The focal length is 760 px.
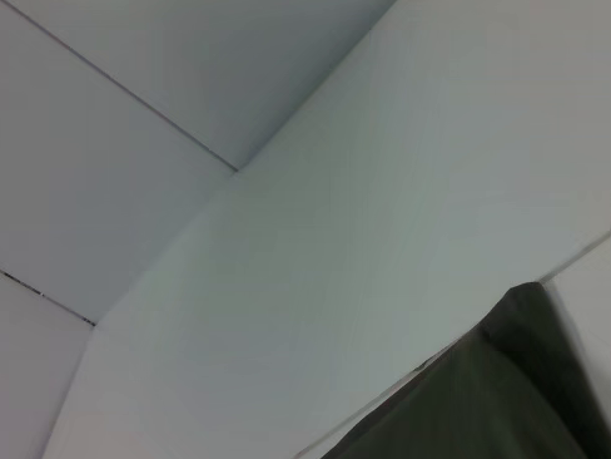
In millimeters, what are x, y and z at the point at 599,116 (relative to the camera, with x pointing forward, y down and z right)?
(439, -64, 167)

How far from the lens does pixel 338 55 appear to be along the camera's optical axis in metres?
0.919

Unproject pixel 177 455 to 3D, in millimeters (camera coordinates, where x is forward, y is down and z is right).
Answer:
(653, 196, -111)

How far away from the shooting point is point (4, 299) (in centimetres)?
112.5

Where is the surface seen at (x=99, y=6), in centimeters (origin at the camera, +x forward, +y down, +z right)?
(87.5, -25.3, -23.4)

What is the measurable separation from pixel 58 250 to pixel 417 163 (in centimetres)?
68.8

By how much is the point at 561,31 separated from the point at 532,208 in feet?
0.531

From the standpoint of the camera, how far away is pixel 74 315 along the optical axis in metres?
1.196

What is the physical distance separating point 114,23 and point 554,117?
580mm

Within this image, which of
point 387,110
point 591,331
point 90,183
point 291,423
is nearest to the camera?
point 591,331

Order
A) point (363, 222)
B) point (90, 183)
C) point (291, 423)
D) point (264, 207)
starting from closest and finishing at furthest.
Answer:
point (291, 423) → point (363, 222) → point (264, 207) → point (90, 183)

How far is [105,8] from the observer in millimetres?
877

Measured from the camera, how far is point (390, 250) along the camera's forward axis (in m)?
0.551

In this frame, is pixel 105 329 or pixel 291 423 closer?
pixel 291 423

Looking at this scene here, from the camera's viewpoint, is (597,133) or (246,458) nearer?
(597,133)

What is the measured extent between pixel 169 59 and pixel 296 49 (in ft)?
0.499

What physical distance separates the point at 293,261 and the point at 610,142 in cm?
33.4

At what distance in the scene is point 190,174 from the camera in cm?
102.7

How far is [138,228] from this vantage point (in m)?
1.088

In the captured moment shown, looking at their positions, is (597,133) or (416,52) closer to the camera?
(597,133)

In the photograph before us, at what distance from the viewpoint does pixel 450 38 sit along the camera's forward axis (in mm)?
691

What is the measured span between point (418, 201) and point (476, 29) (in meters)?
0.188

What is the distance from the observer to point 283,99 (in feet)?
3.133
